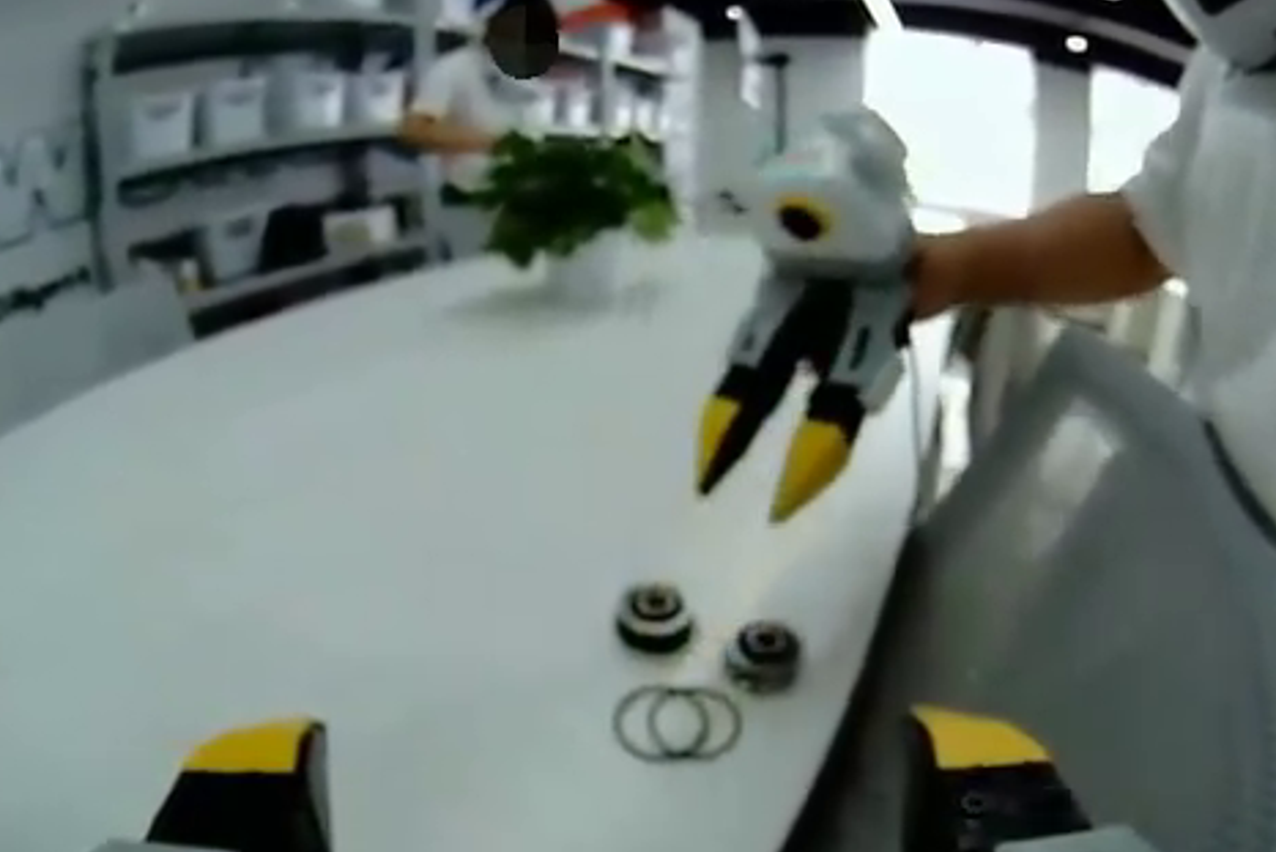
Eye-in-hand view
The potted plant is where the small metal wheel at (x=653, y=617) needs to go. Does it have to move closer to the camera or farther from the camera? Farther.
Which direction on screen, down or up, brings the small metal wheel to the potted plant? Up.
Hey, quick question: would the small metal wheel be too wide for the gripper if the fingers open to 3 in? Nope.
